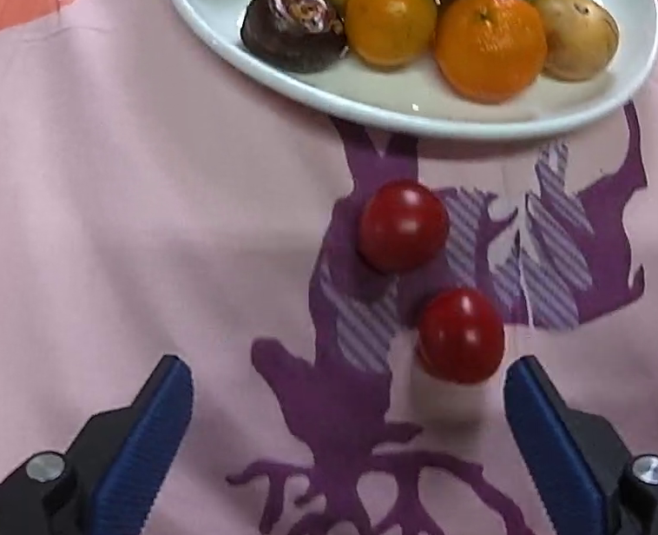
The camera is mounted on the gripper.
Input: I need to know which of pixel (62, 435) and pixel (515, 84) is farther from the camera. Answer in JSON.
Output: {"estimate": "pixel (515, 84)"}
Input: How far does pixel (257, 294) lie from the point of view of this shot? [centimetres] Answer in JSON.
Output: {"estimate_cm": 19}
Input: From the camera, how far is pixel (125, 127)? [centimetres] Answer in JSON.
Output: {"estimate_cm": 20}
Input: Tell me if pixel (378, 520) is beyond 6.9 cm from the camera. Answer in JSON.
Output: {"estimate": true}
